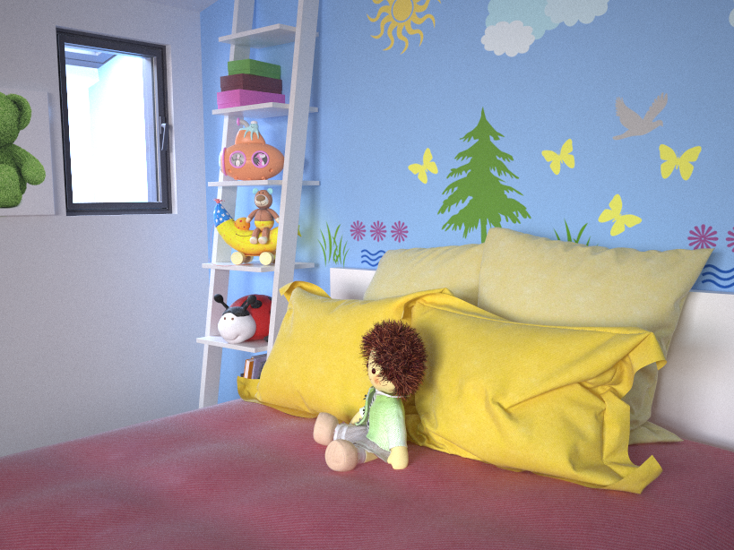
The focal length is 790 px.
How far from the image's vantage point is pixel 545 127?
2.36 m

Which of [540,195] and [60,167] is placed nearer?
[540,195]

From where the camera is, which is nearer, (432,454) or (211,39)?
(432,454)

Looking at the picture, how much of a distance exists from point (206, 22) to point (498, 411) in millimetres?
2374

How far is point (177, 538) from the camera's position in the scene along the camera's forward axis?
1.34 meters

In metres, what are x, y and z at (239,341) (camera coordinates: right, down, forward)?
(-0.46, 0.24, 2.85)

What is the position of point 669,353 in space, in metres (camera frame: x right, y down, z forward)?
(0.79, 0.21, 2.08)

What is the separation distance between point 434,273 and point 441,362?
20.3 inches

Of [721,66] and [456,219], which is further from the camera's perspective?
[456,219]

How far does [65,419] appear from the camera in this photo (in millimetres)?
3014

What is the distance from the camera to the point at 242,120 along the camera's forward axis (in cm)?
294

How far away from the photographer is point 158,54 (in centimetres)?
329

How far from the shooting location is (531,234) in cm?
242

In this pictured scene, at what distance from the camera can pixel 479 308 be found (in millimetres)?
1964

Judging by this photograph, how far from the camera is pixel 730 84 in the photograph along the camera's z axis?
2.01 metres

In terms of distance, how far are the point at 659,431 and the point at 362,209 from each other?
1.35 meters

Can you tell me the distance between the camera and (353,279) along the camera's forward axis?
110 inches

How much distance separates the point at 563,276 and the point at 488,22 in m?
0.91

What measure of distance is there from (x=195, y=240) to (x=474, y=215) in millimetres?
1395

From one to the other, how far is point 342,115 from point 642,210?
46.1 inches

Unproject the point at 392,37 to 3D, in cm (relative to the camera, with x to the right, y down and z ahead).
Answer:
(9, -81, 272)

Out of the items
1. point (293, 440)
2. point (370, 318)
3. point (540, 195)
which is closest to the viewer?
point (293, 440)

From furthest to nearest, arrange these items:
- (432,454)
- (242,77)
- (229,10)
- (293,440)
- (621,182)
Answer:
(229,10), (242,77), (621,182), (293,440), (432,454)
